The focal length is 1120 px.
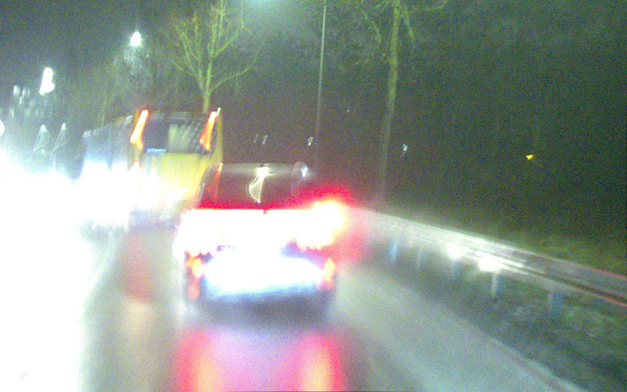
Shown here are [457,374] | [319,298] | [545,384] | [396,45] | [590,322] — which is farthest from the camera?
[396,45]

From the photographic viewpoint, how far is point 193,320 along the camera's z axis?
11.2 meters

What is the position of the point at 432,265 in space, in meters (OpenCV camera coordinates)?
(1.81, 1.10, 16.75)

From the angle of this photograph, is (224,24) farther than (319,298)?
Yes

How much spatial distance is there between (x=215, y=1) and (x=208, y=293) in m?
36.7

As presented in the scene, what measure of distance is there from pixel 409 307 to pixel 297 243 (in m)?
2.08

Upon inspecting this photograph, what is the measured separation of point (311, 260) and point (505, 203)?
3108 cm

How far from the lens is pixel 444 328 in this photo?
1124cm

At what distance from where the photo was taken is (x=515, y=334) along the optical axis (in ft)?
33.4

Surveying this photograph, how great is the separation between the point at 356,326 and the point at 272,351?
913 mm

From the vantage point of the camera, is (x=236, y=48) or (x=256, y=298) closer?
(x=256, y=298)

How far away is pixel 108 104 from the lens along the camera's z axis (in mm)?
69199

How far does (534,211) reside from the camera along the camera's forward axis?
1562 inches

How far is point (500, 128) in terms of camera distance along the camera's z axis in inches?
2090

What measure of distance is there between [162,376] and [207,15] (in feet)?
130

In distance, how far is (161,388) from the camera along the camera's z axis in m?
8.10

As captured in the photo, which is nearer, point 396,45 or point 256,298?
point 256,298

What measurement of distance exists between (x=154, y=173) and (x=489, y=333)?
20.7 meters

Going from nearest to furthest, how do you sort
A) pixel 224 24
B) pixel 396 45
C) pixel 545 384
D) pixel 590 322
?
pixel 545 384 → pixel 590 322 → pixel 396 45 → pixel 224 24

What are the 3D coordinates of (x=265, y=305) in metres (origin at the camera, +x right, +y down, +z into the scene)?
(-0.47, 1.15, 11.39)

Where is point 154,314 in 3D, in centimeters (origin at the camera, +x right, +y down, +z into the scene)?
(-158, 122, 1126)

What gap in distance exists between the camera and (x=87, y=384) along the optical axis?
325 inches

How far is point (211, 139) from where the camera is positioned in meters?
30.5
